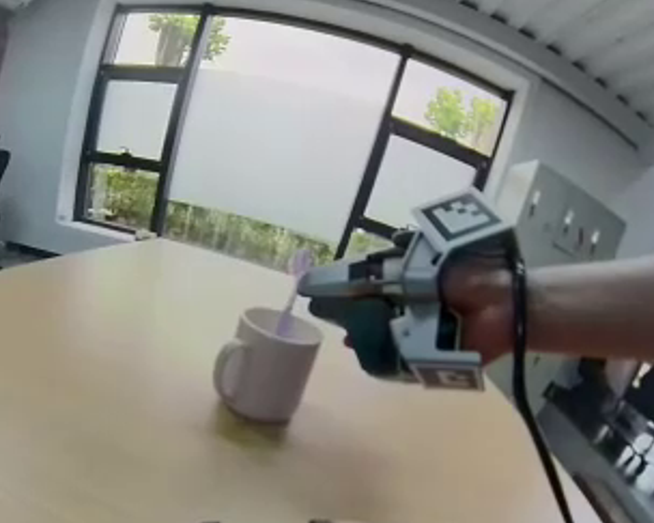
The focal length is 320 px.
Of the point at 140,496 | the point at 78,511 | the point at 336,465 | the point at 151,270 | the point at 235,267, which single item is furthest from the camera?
the point at 235,267

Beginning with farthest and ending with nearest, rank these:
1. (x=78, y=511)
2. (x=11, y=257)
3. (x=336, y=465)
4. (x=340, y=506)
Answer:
(x=11, y=257), (x=336, y=465), (x=340, y=506), (x=78, y=511)

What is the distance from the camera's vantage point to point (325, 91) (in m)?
2.663

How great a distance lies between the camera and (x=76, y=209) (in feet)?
8.564

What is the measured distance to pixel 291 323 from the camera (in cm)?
32.8

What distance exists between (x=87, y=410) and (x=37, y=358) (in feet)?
0.328

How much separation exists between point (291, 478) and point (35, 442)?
201 millimetres

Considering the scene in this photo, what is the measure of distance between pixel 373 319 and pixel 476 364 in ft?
0.349

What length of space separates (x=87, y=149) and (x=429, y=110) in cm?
293.4

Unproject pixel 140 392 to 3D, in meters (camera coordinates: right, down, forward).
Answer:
(-0.169, 0.113, 0.245)

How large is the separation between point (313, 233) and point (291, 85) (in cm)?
121.7

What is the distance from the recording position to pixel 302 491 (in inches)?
8.10

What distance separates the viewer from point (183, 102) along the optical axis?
8.523ft

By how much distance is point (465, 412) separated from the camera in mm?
485

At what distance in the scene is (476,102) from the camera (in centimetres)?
269.5

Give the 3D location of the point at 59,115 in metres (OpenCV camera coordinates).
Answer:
(-2.157, -1.452, 2.268)

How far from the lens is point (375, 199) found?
276.8 cm

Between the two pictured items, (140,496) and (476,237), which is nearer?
(140,496)

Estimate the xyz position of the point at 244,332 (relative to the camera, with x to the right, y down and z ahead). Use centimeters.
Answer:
(-7.2, 6.1, 27.5)

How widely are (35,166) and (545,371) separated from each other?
4.526 m

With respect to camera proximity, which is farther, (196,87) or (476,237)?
(196,87)

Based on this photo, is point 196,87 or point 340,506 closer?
point 340,506

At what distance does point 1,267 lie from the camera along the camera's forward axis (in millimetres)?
1839
